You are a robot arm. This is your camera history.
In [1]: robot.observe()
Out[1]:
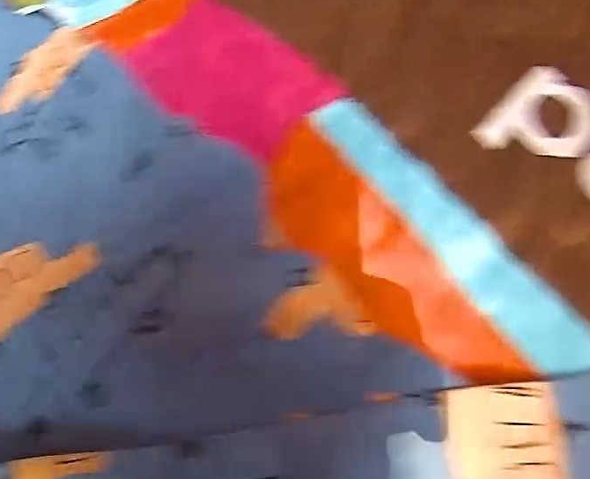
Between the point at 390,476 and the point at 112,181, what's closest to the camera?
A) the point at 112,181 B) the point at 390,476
B)
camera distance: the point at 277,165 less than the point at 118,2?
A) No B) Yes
B)
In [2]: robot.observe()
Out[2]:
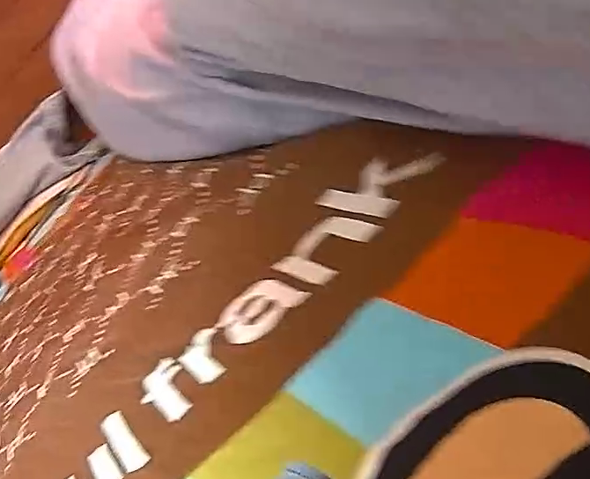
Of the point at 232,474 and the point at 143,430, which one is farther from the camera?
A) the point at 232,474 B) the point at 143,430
B)
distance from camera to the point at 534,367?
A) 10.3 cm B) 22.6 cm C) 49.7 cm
B)
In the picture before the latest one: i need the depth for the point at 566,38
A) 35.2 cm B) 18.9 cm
A)
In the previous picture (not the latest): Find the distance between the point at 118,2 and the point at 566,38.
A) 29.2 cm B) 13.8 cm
A)
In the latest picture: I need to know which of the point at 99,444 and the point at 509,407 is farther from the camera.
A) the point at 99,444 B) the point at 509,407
A)
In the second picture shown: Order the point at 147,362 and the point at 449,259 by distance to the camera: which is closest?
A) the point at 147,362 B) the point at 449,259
B)
